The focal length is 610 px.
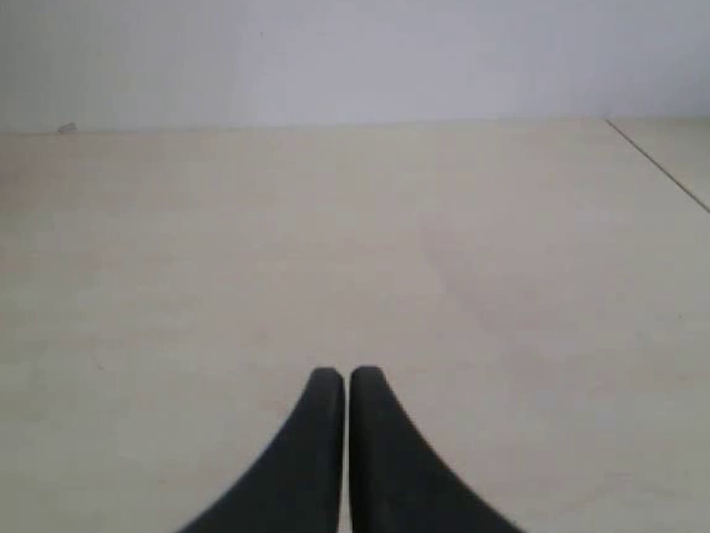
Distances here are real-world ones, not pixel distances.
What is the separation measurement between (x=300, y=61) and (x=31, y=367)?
15.37 inches

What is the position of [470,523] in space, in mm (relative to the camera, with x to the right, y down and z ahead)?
(13, 28, 69)

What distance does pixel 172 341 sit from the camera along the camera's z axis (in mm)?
393

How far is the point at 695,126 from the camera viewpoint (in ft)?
2.255

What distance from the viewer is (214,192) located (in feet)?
1.818

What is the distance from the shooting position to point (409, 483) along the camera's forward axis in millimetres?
78

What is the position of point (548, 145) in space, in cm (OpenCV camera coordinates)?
(20.4, -12.8, 64.7)

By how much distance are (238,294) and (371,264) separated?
10.2 centimetres

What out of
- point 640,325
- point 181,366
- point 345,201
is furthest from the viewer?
point 345,201

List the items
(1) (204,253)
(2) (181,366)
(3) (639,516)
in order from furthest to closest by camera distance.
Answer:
1. (1) (204,253)
2. (2) (181,366)
3. (3) (639,516)

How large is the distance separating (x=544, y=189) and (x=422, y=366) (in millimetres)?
265

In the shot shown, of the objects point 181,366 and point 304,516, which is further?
point 181,366

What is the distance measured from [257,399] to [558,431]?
167 millimetres

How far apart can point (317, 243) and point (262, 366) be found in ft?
0.457

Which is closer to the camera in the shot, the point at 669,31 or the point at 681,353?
the point at 681,353

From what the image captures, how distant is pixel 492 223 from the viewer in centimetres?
51.3

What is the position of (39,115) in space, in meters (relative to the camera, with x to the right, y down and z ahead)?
(-0.325, -0.156, 0.633)

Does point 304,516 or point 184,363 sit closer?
point 304,516

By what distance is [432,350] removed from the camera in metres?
0.387

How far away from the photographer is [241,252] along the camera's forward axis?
476mm

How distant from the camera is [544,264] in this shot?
1.526 feet

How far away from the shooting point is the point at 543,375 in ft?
1.216

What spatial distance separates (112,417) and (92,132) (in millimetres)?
410
